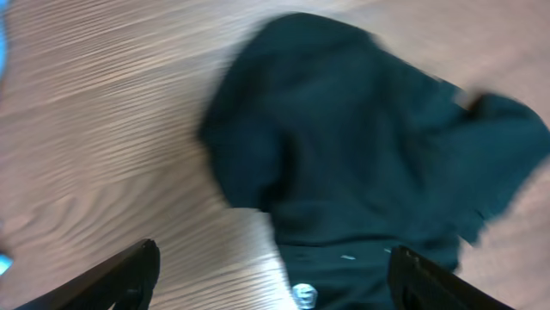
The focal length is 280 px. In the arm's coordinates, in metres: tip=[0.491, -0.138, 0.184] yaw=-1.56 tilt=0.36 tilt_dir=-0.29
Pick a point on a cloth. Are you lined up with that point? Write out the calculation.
Cloth: pixel (379, 169)
Going straight down, the gripper lands at: (255, 169)
Error right in the picture ≈ 0.121 m
Error up in the picture ≈ 0.001 m
Picture right, in the arm's axes = (cos(yaw), sin(yaw)) = (cos(-1.56), sin(-1.56)) = (0.011, -1.000)
Picture up, in the arm's axes = (-sin(yaw), cos(yaw)) = (1.000, 0.011)
Move = error right * picture right + error up * picture up = 0.121 * (0.011, -1.000) + 0.001 * (1.000, 0.011) = (0.002, -0.121) m
Target = tip + move = (0.491, -0.138) + (0.002, -0.121) = (0.493, -0.259) m
Distance to move = sqrt(0.002^2 + (-0.121)^2) = 0.121 m
Lined up (within 0.02 m)? 0.121 >= 0.02, so no
